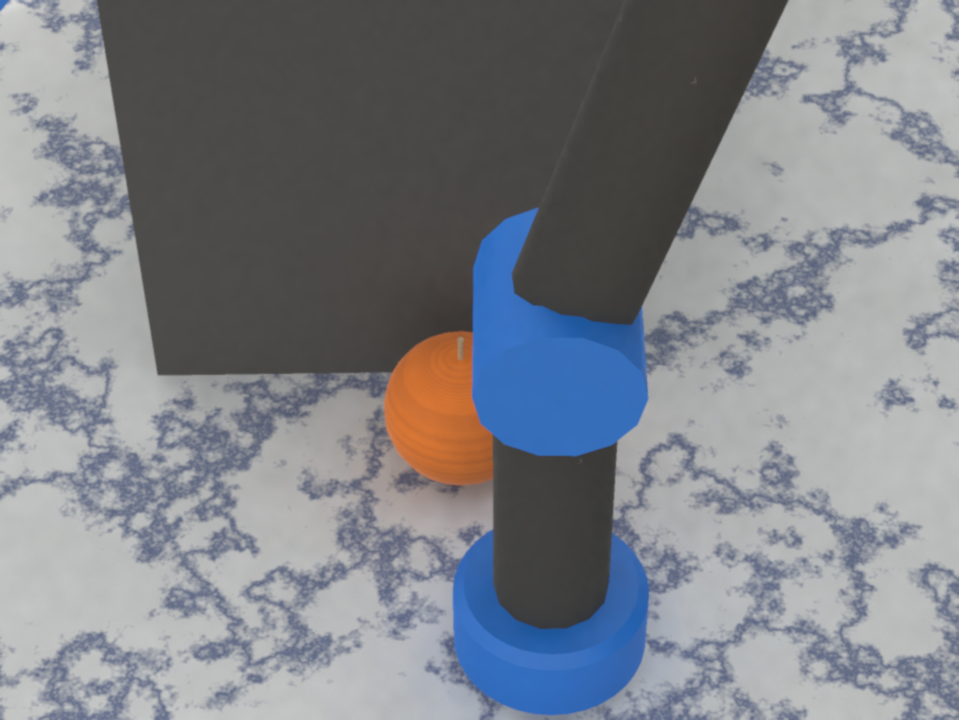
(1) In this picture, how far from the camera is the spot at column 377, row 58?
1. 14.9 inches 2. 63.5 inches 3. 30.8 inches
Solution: 3.
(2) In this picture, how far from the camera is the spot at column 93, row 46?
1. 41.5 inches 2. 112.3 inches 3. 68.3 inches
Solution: 1.
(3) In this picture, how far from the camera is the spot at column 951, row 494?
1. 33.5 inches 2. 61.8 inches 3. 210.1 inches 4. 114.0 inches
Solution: 1.
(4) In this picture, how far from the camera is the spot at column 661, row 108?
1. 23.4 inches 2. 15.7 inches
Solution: 1.
